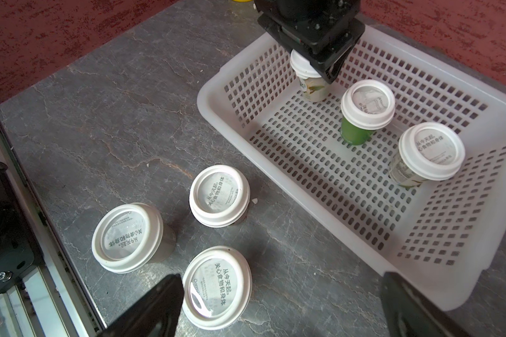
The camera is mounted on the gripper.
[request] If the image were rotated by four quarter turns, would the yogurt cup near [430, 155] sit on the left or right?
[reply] right
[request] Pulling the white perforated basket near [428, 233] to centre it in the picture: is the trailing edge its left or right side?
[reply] right
